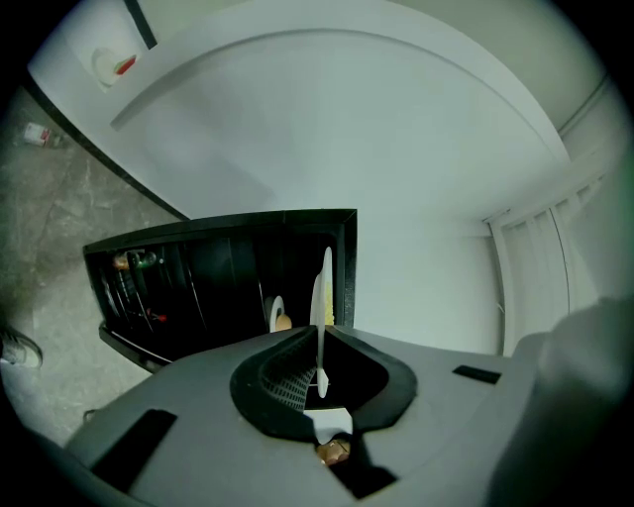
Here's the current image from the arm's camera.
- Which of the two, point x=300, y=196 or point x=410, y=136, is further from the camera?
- That would be point x=300, y=196.
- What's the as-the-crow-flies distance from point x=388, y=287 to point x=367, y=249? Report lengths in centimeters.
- approx 30.7 cm
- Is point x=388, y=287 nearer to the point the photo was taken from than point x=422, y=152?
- No.
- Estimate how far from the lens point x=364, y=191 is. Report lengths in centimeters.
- The depth is 73.9 cm.
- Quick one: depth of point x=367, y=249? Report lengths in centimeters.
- Close to 100.4 cm.
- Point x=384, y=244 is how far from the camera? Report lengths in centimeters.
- Around 101.4 cm.
